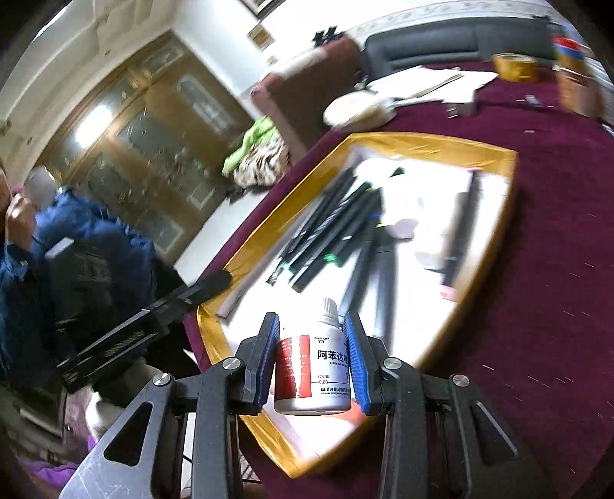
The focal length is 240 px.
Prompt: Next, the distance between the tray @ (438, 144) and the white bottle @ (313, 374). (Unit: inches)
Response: Roughly 9.5 in in a straight line.

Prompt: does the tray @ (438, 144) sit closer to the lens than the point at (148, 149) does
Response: Yes

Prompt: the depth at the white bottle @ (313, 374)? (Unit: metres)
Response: The white bottle @ (313, 374) sits about 0.087 m away.

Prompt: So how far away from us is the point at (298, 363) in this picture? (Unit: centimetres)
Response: 9.2 cm.

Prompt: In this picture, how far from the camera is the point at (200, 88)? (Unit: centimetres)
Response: Around 225.8 cm.

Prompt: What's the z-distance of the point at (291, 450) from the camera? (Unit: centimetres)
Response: 13.7 cm.

